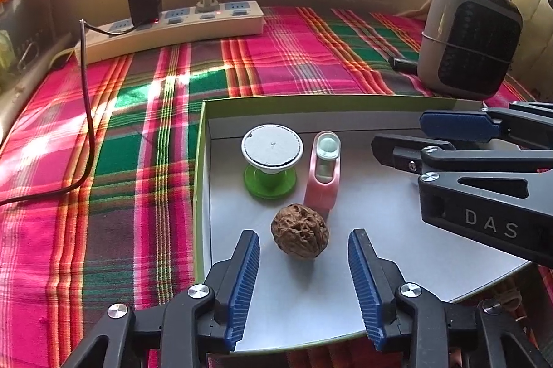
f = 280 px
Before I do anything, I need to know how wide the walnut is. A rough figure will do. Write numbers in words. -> thirty millimetres
